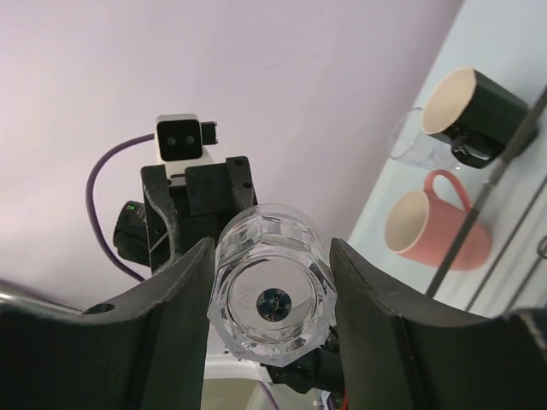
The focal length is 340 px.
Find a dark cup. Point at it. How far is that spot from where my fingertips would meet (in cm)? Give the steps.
Where the fingertips would meet: pixel (274, 245), depth ~ 14.9 cm
Dark cup: pixel (470, 113), depth ~ 35.8 cm
Ahead = object depth - fingertip depth = 35.8 - 14.9 = 20.9 cm
Right of the fingertips ~ 21.0 cm
Down from the fingertips ~ -11.9 cm
Straight-line distance = sqrt(ahead**2 + right**2 + down**2) = sqrt(20.9**2 + 21.0**2 + (-11.9)**2) = 31.9 cm
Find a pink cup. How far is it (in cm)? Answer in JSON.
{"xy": [430, 215], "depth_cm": 36.2}
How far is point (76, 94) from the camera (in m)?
0.677
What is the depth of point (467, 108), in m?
0.355
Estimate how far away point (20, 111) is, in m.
0.671
